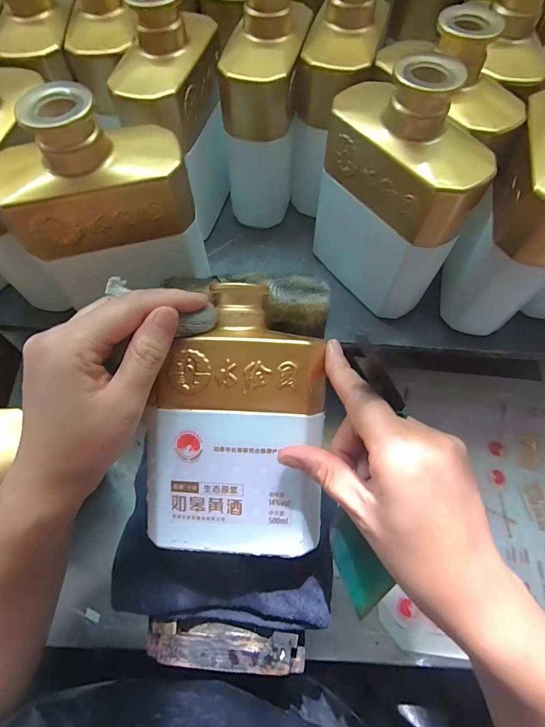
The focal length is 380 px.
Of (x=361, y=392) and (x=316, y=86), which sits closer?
(x=361, y=392)

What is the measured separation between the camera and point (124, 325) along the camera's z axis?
0.20m

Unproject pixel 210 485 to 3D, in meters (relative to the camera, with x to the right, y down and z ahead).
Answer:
(-0.038, 0.075, 0.233)

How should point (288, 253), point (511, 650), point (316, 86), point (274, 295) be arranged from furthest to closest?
point (288, 253) → point (316, 86) → point (274, 295) → point (511, 650)

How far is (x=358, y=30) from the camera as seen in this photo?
0.28m

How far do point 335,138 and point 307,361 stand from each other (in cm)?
15.2

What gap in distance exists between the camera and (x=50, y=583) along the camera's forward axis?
23.1 centimetres

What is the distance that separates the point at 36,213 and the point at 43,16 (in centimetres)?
19.3

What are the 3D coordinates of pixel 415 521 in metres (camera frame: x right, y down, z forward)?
(0.066, 0.073, 0.174)

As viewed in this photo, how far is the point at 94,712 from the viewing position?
0.22m

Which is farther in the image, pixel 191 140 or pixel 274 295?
pixel 191 140

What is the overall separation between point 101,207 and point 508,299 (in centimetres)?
29.1

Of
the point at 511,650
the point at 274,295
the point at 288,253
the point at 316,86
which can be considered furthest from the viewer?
the point at 288,253

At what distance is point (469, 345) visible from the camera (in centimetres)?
32.4

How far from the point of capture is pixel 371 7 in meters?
0.27

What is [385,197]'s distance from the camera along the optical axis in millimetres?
245

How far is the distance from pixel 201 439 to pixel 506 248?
0.23m

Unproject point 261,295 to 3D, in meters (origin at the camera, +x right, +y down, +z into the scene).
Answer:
(-0.007, -0.044, 0.246)

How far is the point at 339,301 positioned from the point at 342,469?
0.17 m

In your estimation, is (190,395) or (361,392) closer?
(361,392)

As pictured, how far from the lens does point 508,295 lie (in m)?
0.28

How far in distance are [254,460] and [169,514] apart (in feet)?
0.21

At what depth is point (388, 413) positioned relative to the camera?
7.58 inches
